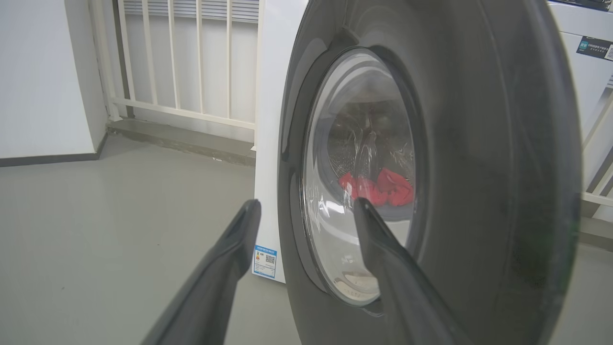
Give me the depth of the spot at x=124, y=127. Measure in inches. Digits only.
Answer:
47.7
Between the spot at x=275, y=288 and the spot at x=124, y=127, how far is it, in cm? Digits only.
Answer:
118.1
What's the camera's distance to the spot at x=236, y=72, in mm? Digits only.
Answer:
1040
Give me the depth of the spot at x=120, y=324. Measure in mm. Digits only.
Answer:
495
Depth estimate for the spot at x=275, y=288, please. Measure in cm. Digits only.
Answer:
65.4
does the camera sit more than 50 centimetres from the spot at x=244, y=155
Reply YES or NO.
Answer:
YES
